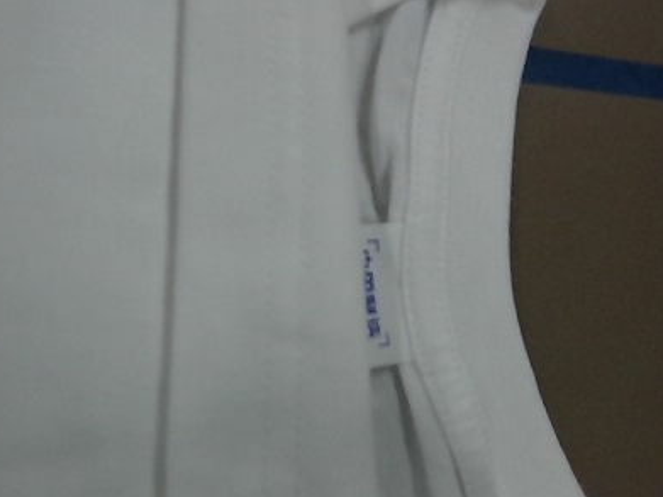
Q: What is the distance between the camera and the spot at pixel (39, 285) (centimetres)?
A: The depth is 13.9 cm.
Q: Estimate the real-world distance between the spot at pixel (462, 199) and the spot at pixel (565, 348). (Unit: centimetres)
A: ~4.5 cm
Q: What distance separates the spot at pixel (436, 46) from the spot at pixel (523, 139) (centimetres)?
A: Best guess: 3.3 cm.
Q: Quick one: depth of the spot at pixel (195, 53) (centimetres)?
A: About 15.6 cm from the camera.
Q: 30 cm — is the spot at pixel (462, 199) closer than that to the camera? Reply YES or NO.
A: YES
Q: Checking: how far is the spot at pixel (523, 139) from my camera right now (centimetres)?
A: Somewhere near 19.0 cm.
